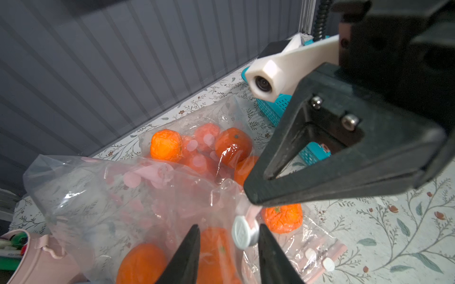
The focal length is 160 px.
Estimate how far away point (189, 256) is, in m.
0.071
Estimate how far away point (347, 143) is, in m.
0.082
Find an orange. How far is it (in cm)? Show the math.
Pixel: (166, 139)
Edge pixels: (151, 143), (181, 147)
Size in pixels = sqrt((181 - 151)^2 + (147 - 143)^2) = 30 px
Real size: about 5.6 cm
Depth = focal length * real size / size in pixels = 160 * 5.6 / 30 = 29.9 cm
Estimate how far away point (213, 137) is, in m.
0.350
